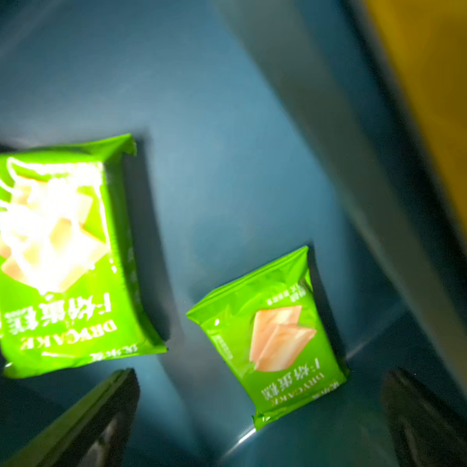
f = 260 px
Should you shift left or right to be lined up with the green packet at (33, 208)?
left
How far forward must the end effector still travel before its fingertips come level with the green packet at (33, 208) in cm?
3.8 cm
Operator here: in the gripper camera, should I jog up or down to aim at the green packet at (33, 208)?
up
